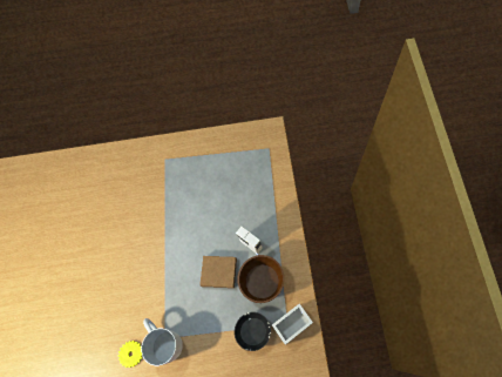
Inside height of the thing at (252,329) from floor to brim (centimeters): 2.5 cm
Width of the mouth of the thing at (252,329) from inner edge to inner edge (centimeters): 7.9 cm
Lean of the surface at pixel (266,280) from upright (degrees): 90 degrees
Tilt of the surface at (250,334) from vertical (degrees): 90 degrees
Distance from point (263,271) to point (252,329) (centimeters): 13.0 cm
